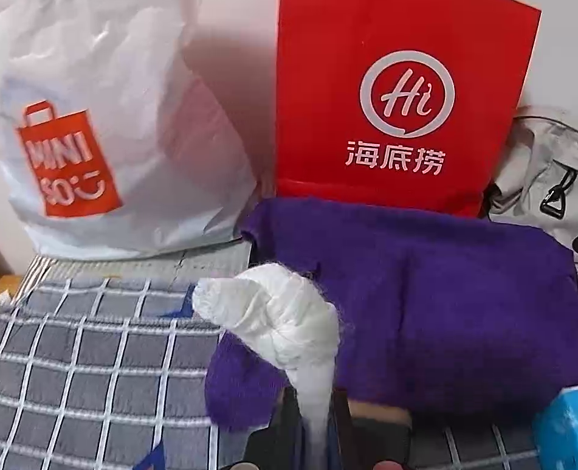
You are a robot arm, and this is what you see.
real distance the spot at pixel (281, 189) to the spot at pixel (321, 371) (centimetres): 28.5
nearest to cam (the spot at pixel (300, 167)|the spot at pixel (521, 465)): spot at pixel (521, 465)
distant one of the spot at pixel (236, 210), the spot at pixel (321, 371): spot at pixel (236, 210)
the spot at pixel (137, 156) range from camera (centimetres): 25.0
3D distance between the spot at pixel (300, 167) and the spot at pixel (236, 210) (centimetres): 7.4
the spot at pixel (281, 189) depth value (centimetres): 38.1
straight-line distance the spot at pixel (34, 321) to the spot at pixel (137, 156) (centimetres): 18.1
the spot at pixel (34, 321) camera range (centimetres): 27.7
